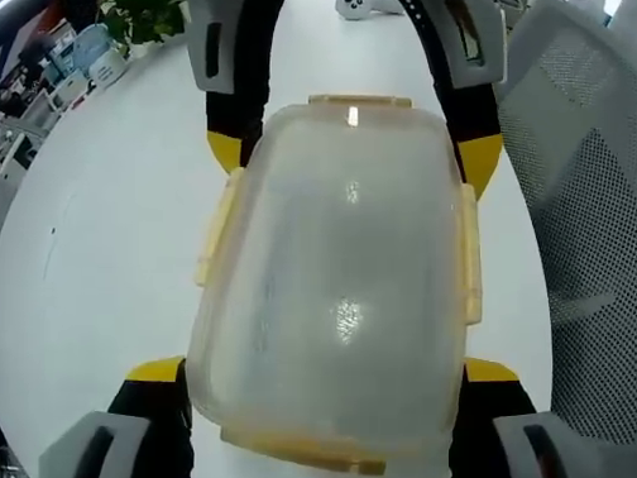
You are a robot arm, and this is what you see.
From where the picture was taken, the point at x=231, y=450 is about 13.2 centimetres away.
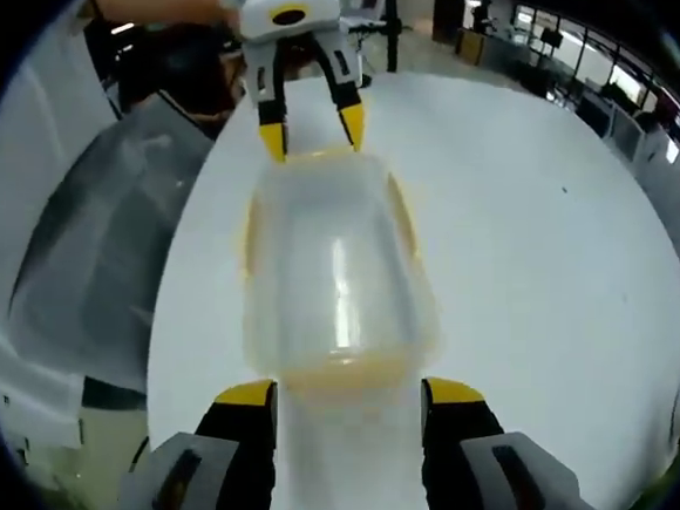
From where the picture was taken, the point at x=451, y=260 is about 22.6 centimetres away.
